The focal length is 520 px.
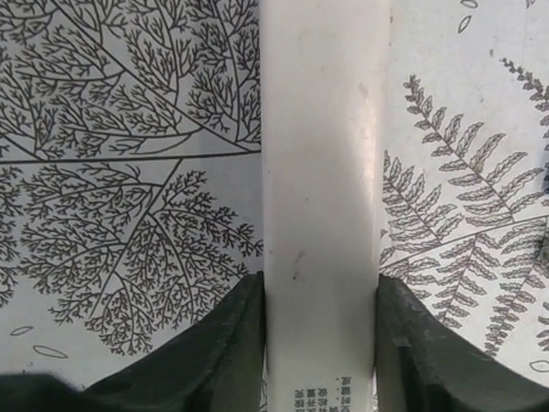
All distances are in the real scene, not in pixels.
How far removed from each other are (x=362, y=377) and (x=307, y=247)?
1.55 inches

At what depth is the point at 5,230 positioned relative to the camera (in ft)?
0.47

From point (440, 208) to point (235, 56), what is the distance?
0.07 metres

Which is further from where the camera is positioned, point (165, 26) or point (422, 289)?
point (422, 289)

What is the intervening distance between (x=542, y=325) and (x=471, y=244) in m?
0.04

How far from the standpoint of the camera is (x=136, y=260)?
150mm

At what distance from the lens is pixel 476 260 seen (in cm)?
15.8

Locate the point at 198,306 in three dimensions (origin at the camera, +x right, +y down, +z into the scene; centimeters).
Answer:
(-2.2, 2.9, 15.5)

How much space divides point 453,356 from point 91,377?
11.4 cm

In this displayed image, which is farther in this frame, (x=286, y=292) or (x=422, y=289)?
(x=422, y=289)

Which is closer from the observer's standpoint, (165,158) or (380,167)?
(380,167)

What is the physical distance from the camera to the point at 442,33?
141 millimetres

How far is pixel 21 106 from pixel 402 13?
100 mm

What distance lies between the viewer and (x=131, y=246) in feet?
0.49

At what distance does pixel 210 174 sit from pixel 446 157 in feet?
0.22

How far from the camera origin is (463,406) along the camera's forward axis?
58 millimetres

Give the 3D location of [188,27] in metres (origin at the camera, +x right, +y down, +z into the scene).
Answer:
(-0.021, -0.045, 0.136)

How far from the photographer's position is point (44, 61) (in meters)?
0.14

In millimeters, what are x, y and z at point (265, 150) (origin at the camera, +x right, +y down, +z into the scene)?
(-2, -13, 120)

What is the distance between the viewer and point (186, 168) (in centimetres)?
14.5

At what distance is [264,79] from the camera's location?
11.7 centimetres
